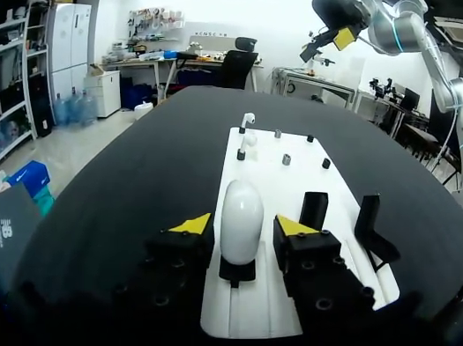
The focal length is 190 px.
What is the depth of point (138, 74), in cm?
268.9
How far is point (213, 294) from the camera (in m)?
0.090
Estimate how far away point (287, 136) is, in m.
0.321
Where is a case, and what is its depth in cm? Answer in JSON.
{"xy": [242, 222], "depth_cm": 8.8}
